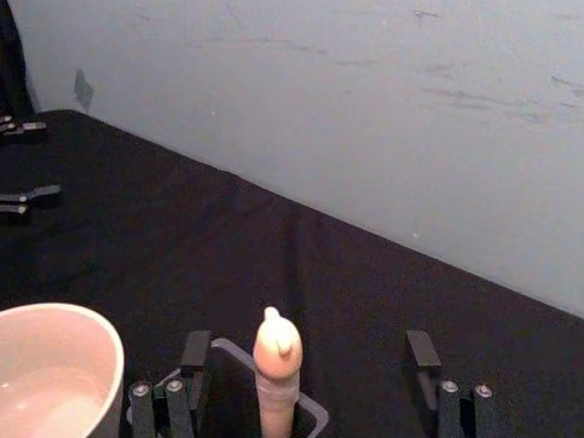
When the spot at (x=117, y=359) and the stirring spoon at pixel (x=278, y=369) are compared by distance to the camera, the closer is the stirring spoon at pixel (x=278, y=369).
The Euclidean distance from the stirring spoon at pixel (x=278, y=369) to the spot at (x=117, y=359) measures fifteen centimetres.
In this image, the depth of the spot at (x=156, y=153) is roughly sixty-seven centimetres.
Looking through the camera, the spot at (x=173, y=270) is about forty-five centimetres away.
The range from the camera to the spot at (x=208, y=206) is fifty-four centimetres.
